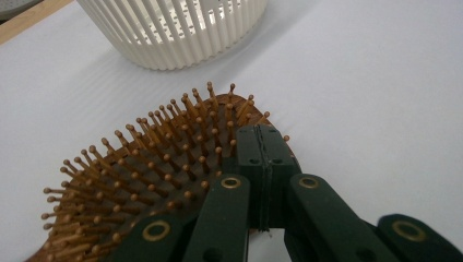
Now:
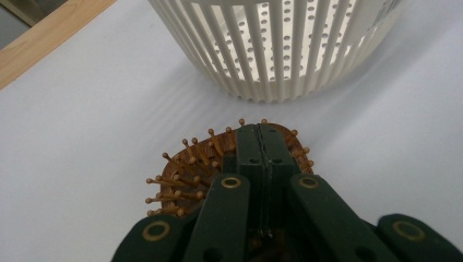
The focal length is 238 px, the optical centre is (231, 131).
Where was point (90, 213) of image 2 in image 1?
[9, 168]
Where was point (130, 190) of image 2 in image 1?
[51, 146]
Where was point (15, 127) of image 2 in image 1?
out of view
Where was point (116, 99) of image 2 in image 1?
[49, 80]
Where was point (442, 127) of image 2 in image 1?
[294, 76]
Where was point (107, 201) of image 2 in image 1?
[28, 157]
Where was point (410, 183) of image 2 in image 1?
[269, 115]
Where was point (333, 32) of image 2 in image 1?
out of view
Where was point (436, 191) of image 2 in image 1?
[286, 118]
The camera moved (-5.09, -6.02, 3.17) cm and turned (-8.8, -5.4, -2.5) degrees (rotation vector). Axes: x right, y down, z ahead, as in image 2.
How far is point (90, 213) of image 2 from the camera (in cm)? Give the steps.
Match in image 1: (9, 168)
Lens distortion: small
With the camera's turn undone = (9, 168) rotated by (8.8, 5.4, 2.5) degrees = (49, 121)
Shift in y = 121 - 213 = -92 px
Pixels from centre = 121 - 131 = -10 px
Depth = (focal length × move down - pixels from centre × move ahead) / shift = (238 × (-6.02) - (-10) × 3.17) / (-92) = (-1432.76 - (-31.7)) / (-92) = -1401.06 / (-92) = 15.2 cm
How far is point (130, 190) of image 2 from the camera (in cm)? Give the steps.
Match in image 1: (51, 146)
Lens distortion: small
With the camera's turn undone = (51, 146) rotated by (8.8, 5.4, 2.5) degrees = (84, 103)
Shift in y = 103 - 190 = -87 px
Pixels from centre = 103 - 131 = -28 px
Depth = (focal length × move down - pixels from centre × move ahead) / shift = (238 × (-6.02) - (-28) × 3.17) / (-87) = (-1432.76 - (-88.76)) / (-87) = -1344 / (-87) = 15.4 cm
